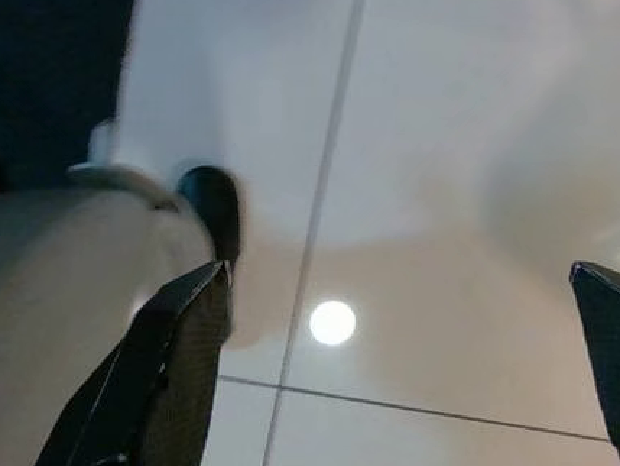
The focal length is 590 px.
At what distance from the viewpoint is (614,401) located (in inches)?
3.66

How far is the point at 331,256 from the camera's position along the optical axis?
663mm

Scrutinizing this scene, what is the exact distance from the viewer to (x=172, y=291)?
0.101 m

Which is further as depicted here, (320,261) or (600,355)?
(320,261)

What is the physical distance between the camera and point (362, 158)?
655 millimetres

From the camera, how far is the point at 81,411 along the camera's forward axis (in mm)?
77

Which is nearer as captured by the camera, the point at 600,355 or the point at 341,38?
the point at 600,355

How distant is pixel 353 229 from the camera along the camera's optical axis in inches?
26.04

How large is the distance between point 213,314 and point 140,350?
0.022 m

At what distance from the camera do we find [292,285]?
66.7 cm

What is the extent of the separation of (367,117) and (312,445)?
38.1 centimetres

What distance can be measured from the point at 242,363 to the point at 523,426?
0.348 meters

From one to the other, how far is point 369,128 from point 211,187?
187mm

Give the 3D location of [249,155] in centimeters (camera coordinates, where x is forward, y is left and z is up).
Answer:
(65.1, 6.7, 8.7)

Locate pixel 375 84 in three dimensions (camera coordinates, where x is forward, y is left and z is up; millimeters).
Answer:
(642, -73, 167)

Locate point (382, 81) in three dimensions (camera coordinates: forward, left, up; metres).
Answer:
(0.642, -0.081, 0.170)

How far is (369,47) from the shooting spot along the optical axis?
2.088 feet

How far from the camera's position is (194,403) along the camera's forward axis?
0.301ft

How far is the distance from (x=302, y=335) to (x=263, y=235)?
4.82 inches

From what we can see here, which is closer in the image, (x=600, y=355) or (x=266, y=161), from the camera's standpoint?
(x=600, y=355)

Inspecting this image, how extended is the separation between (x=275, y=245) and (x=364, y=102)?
191mm
